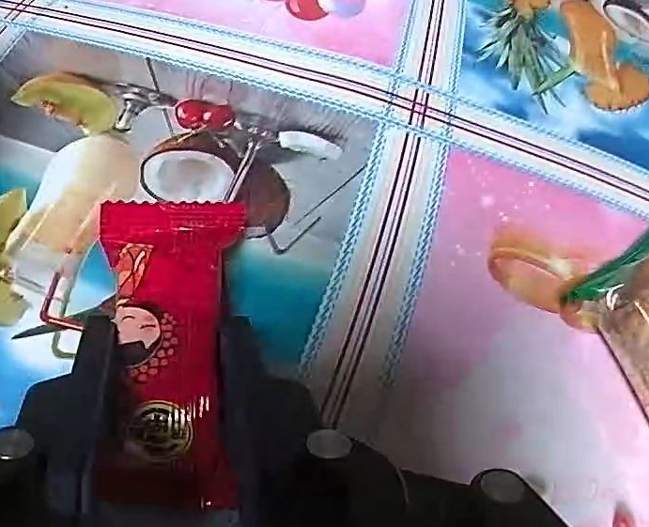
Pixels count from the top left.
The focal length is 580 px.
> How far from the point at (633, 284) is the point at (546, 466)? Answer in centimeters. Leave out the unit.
5.2
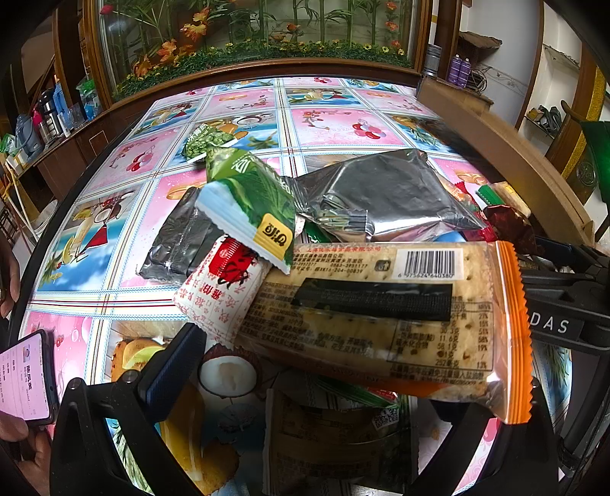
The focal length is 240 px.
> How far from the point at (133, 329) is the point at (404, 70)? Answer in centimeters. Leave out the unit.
155.8
